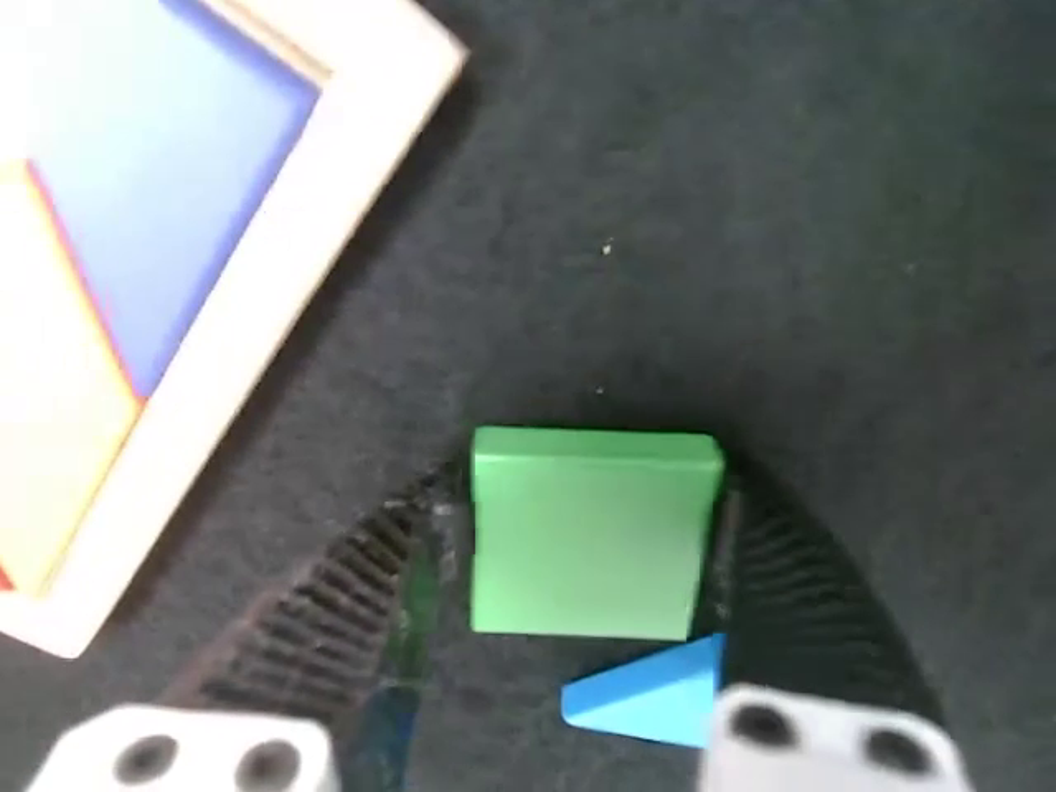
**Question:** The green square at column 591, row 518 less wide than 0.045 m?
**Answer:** yes

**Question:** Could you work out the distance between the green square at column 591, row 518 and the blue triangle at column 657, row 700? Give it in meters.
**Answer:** roughly 0.042 m

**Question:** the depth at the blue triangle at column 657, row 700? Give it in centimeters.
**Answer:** roughly 13.1 cm

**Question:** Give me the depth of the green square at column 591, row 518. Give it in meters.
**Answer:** roughly 0.111 m

